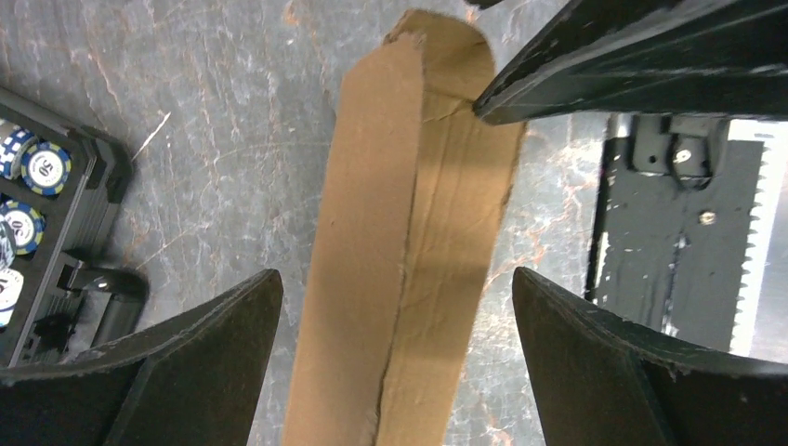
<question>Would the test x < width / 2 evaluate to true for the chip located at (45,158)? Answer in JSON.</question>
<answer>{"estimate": "yes"}</answer>
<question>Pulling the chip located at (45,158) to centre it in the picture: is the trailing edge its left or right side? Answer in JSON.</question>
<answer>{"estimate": "left"}</answer>
